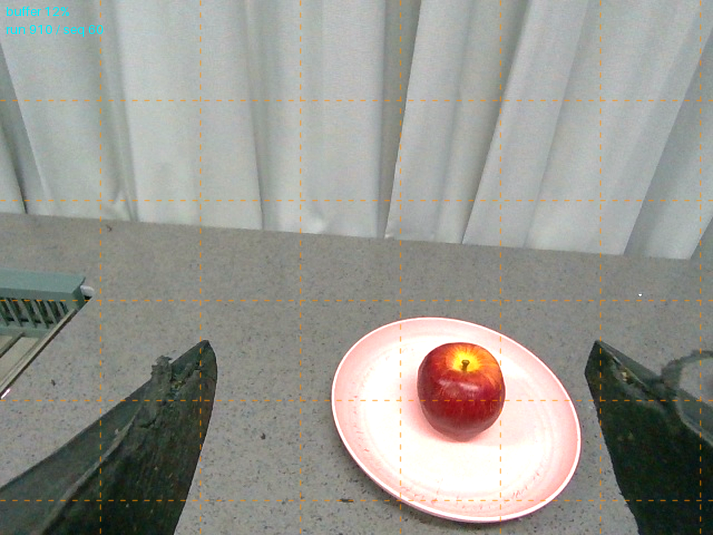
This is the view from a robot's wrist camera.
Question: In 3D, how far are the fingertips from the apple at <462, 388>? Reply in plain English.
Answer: Close to 28.7 cm.

